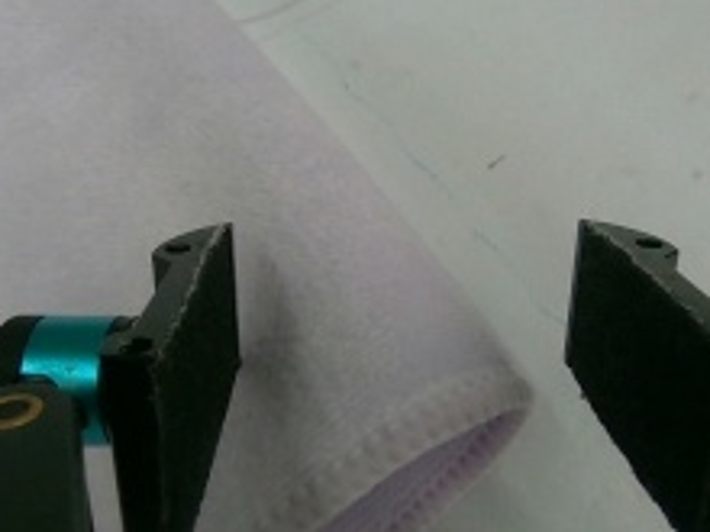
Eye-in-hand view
From the lens, pixel column 272, row 317 is about 4.2 inches away.
From the lens, pixel column 543, row 330 is about 5.0 inches away.
From the lens, pixel column 117, row 253 is about 4.8 inches away.
From the lens, pixel column 317, row 230 is about 4.4 inches away.
From the lens, pixel column 563, row 175 is about 5.4 inches away.
From the lens, pixel column 72, row 336 is about 3.0 inches away.
From where the picture was taken, pixel column 337, row 443 is about 3.6 inches away.
Going straight from pixel column 317, row 230 to pixel column 72, row 336 covers 1.8 inches.
